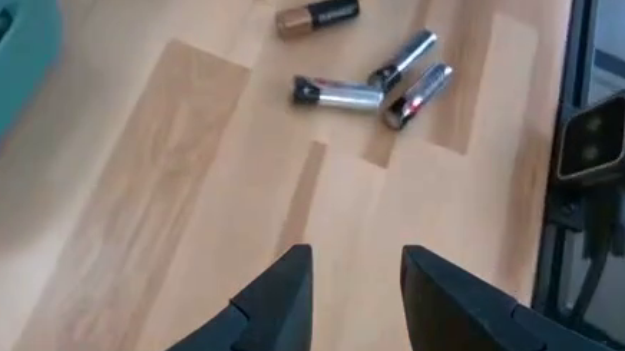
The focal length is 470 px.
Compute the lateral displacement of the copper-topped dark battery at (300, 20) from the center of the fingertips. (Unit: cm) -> Left: 1.8 cm.
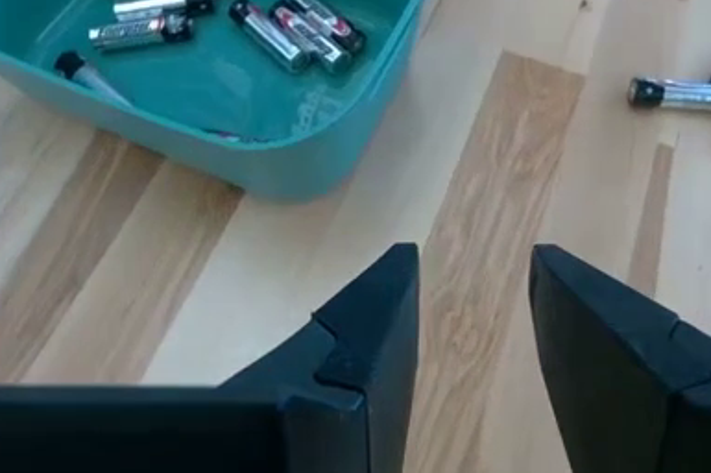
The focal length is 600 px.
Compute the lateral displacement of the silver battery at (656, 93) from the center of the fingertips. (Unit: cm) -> Right: 10.8 cm.
